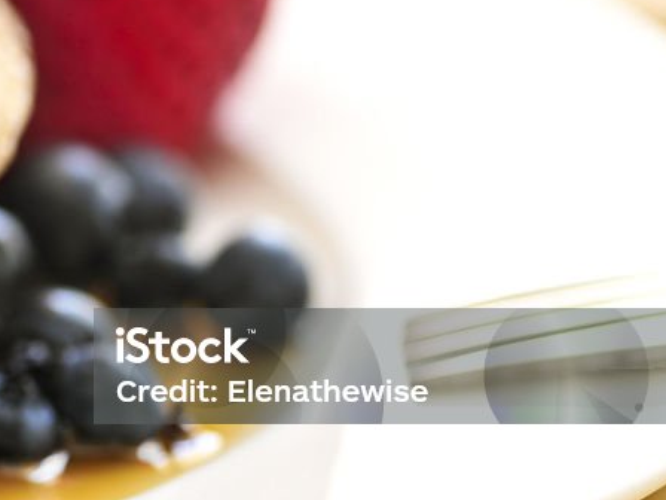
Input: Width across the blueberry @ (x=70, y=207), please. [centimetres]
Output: 1.3 centimetres
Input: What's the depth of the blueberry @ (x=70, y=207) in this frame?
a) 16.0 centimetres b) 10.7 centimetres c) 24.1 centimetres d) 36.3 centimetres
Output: c
